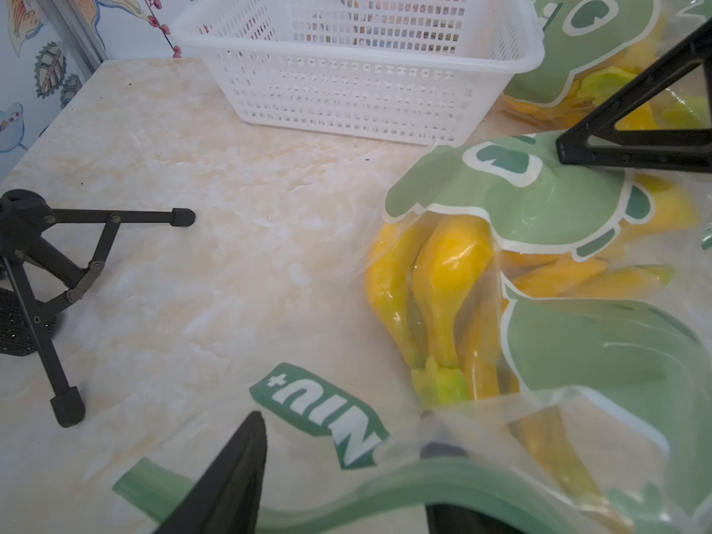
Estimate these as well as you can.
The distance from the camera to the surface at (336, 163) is 33.4 centimeters.
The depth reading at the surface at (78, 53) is 45.9 centimeters.
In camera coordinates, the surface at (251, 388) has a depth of 21.0 centimeters.
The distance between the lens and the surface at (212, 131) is 36.0 centimeters.
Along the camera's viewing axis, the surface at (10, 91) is 36.9 centimeters out.
